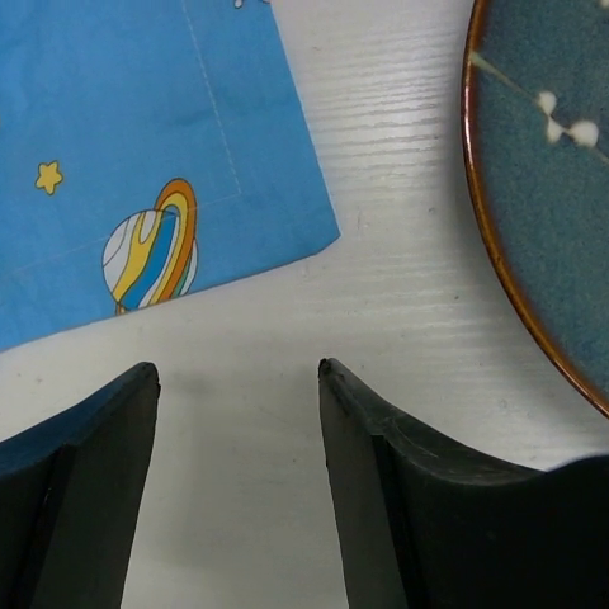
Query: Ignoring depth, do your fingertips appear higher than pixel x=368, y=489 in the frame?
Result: Yes.
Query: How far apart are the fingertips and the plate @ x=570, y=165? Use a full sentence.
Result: From the end effector fingertips to the plate @ x=570, y=165 it is 0.11 metres.
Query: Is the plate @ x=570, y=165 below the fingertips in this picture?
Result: No.
